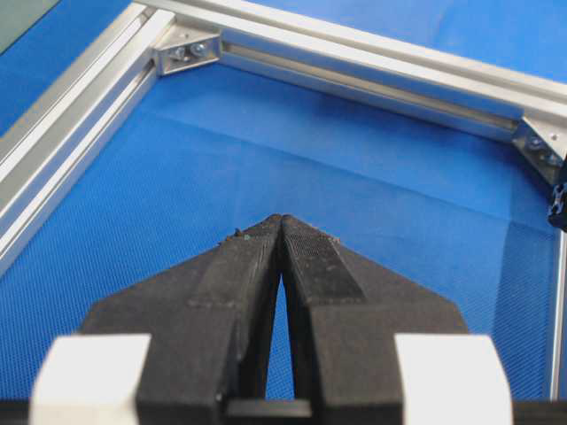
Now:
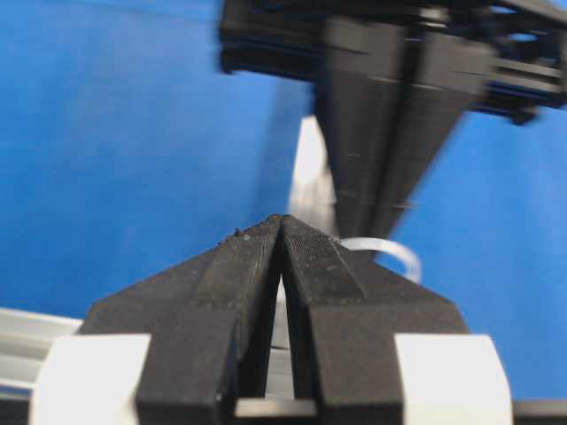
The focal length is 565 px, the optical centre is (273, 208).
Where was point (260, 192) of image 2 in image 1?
out of view
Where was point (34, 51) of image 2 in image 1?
[186, 200]
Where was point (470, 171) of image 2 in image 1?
out of view
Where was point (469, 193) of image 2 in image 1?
out of view
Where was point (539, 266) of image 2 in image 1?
out of view
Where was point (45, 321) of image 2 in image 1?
out of view
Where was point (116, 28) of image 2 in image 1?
[291, 175]
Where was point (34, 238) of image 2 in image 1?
out of view
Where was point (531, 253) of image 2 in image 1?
out of view
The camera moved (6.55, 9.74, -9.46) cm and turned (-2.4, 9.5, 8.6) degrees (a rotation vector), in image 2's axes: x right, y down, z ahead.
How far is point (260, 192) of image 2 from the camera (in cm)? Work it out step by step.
In image 1: out of view, so can't triangulate
Estimated depth ~ 31.4 cm
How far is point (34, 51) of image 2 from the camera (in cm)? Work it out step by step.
In image 1: (186, 200)
Lens distortion: small
Corrected for the turn = (186, 200) rotated by (2.4, -9.5, -8.6) degrees = (85, 196)
Shift in y = 196 - 51 = 145 px
Pixels from centre = 196 - 208 = -12 px
Depth = (focal length * move down - pixels from centre * move ahead) / shift = (565 * 9.74 - (-12) * (-9.46)) / 145 = (5503.1 - 113.52) / 145 = 5389.58 / 145 = 37.2 cm
